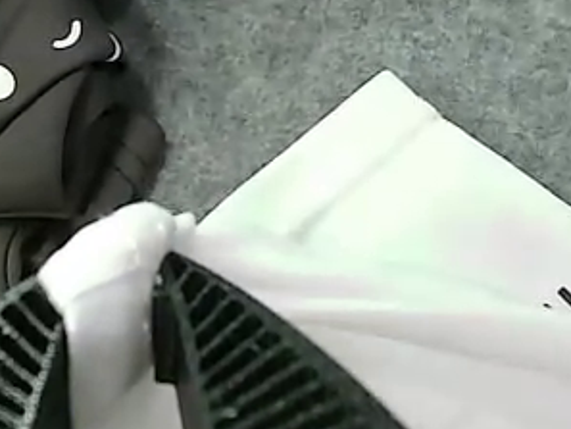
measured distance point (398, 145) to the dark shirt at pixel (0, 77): 4.2 inches
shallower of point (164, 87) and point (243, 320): Point (243, 320)
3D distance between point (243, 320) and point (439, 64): 6.2 inches
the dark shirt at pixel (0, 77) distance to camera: 8.8 inches
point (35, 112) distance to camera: 8.8 inches
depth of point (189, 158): 9.9 inches
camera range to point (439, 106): 9.9 inches
